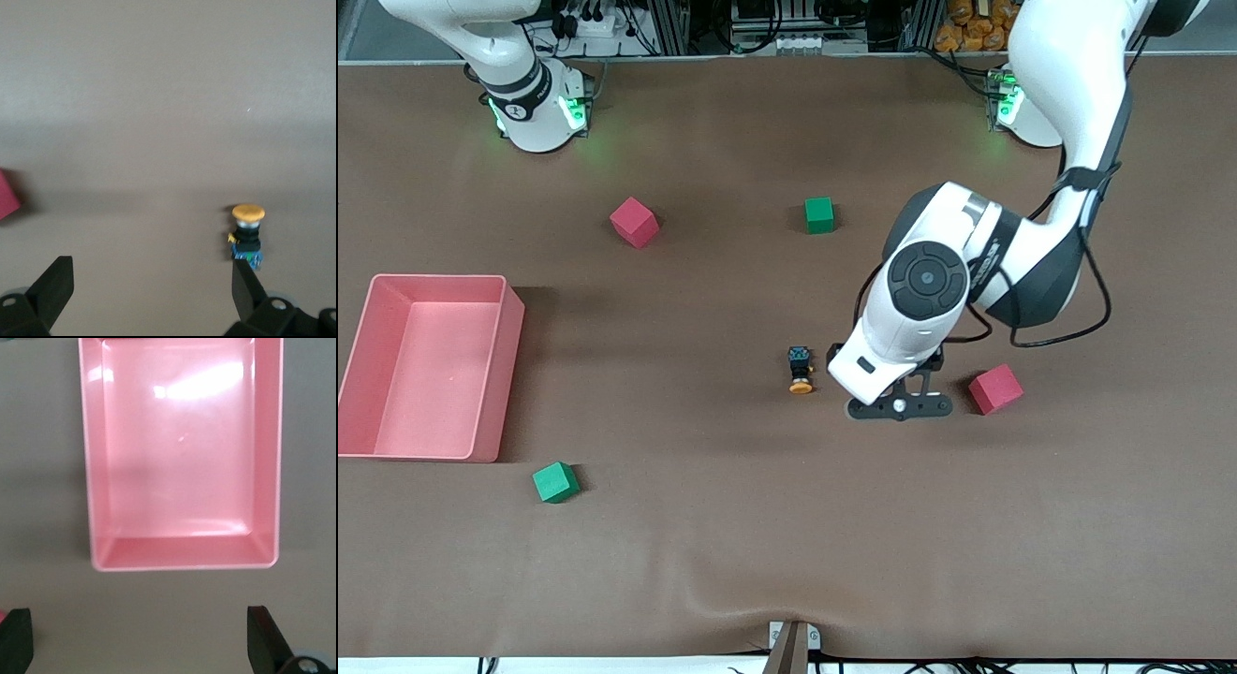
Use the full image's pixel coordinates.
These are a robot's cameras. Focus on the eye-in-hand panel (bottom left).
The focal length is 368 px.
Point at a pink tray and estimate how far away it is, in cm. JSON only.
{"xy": [181, 556], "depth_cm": 51.2}
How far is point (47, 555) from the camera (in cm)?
58.7
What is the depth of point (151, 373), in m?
0.533
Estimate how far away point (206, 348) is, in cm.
52.4
